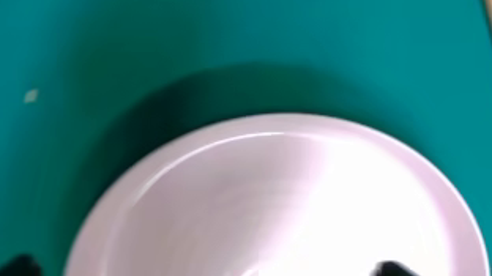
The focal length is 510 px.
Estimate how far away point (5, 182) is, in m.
0.23
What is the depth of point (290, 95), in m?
0.22
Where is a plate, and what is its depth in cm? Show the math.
Pixel: (237, 235)
Edge pixels: (73, 248), (484, 248)
Size in pixels = 484 - 73 = 411 px
Actual size ≈ 17.7 cm
Distance from the camera = focal length * actual size / size in pixels = 510 * 17.7 / 411 = 22.0 cm
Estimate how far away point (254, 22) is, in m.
0.21
